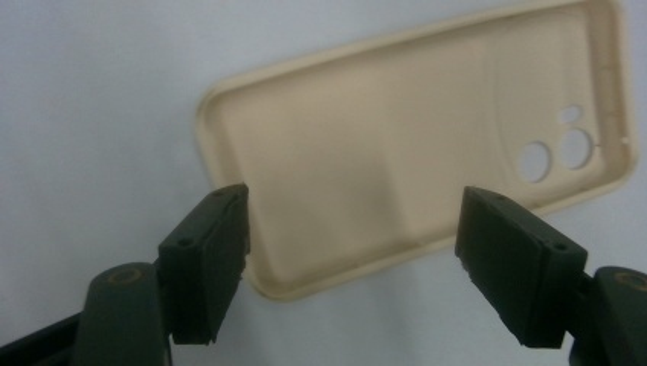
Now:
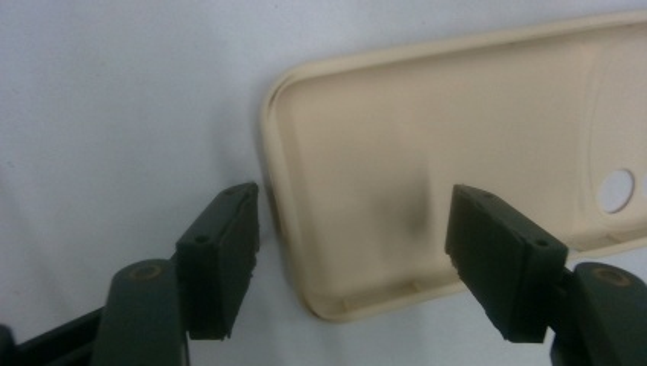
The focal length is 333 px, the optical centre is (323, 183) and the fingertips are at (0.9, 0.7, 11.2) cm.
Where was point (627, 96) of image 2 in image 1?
[523, 78]
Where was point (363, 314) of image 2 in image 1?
[307, 292]
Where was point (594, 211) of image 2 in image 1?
[517, 183]
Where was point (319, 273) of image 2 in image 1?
[266, 260]
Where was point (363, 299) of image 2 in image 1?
[308, 279]
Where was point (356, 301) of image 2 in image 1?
[301, 281]
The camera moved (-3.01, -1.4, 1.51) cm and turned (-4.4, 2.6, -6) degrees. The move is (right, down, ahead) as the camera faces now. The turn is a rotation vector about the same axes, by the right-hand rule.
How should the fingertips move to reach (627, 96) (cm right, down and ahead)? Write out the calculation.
Same point in image 1: (523, 78)
Lens distortion: small
Without the rotation = (523, 78) rotated by (4.4, -2.6, 6) degrees = (519, 73)
Shift in x = 519 − 627 = -108 px
Pixels from centre = 519 − 323 = 196 px
Depth = (focal length × move right − pixels from centre × move ahead) / shift = (333 × (-3.01) − 196 × 1.51) / (-108) = (-1002.33 − 295.96) / (-108) = -1298.29 / (-108) = 12.0 cm
Right of the camera = (x − centre x) × depth / focal length = (627 − 323) × 12.0 / 333 = 11.0 cm
Down from the camera = (y − centre y) × depth / focal length = (96 − 183) × 12.0 / 333 = -3.1 cm
From the fingertips = (right, down, depth) − fingertips = (11.0, -3.1, 12.0) − (0.9, 0.7, 11.2) = (10.1, -3.8, 0.8) cm
Would the fingertips close on that exact spot? no
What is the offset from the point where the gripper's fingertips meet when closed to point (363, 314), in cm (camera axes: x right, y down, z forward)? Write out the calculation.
Same point in image 1: (307, 292)
Lens distortion: small
Without the rotation = (307, 292) rotated by (4.4, -2.6, 6) degrees = (283, 262)
Shift in x = 283 − 363 = -80 px
Pixels from centre = 283 − 323 = -40 px
Depth = (focal length × move right − pixels from centre × move ahead) / shift = (333 × (-3.01) − (-40) × 1.51) / (-80) = (-1002.33 − (-60.4)) / (-80) = -941.93 / (-80) = 11.8 cm
Right of the camera = (x − centre x) × depth / focal length = (363 − 323) × 11.8 / 333 = 1.4 cm
Down from the camera = (y − centre y) × depth / focal length = (314 − 183) × 11.8 / 333 = 4.6 cm
From the fingertips = (right, down, depth) − fingertips = (1.4, 4.6, 11.8) − (0.9, 0.7, 11.2) = (0.5, 3.9, 0.6) cm
Would the fingertips close on that exact spot? no
